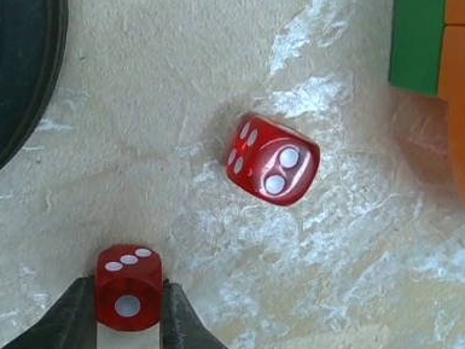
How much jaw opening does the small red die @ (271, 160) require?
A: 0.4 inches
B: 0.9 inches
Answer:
B
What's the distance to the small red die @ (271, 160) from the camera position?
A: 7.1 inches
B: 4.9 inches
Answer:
B
